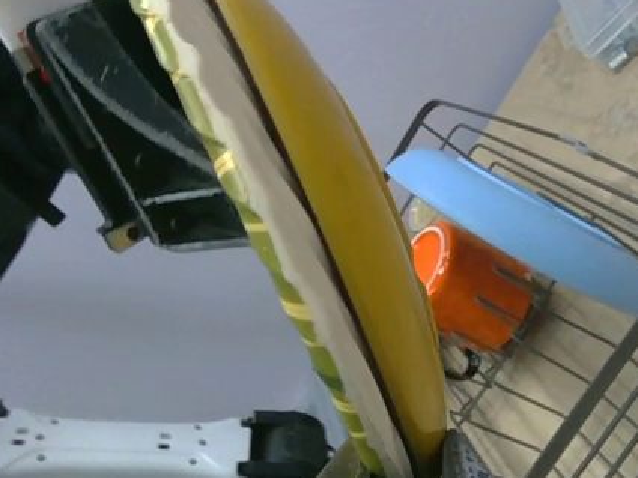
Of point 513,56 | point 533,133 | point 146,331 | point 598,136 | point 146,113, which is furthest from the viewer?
point 146,331

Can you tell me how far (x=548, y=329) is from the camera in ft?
1.669

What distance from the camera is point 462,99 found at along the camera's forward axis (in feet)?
2.560

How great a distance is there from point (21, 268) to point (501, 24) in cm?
61.4

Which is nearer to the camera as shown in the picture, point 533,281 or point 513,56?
point 533,281

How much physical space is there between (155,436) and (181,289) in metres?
0.298

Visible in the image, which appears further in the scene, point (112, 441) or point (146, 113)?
point (112, 441)

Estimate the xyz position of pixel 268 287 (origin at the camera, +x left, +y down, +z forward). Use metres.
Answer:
(0.060, 0.062, 0.832)

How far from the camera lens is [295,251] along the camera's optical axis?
0.100 metres

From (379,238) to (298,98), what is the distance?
0.026m

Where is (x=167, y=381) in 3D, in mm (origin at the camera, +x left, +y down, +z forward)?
(189, 182, 859)

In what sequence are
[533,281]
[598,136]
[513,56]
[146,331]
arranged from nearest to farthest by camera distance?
1. [533,281]
2. [598,136]
3. [513,56]
4. [146,331]

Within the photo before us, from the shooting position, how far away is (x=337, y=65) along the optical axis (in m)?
0.751

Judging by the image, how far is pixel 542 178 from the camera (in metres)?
0.611

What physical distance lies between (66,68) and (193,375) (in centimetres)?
64.5

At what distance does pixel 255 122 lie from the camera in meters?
0.103

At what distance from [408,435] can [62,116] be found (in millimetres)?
225

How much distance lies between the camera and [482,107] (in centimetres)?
78.6

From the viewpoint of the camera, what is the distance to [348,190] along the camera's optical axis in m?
0.107

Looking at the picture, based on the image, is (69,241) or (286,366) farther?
(286,366)

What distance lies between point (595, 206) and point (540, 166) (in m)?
0.113

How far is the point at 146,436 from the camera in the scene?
53.8cm

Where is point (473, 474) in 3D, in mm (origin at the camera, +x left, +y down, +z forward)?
(-23, 35, 93)
